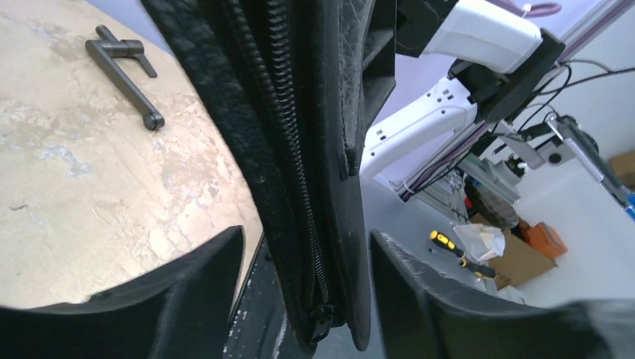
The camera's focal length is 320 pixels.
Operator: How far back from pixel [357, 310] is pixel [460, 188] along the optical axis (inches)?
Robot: 37.9
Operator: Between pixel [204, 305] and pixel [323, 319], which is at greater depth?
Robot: pixel [323, 319]
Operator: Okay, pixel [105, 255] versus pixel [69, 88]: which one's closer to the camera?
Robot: pixel [105, 255]
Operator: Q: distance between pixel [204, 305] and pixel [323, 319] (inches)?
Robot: 2.3
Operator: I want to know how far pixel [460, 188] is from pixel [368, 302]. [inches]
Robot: 42.4
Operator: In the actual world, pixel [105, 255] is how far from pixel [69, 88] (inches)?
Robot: 10.9
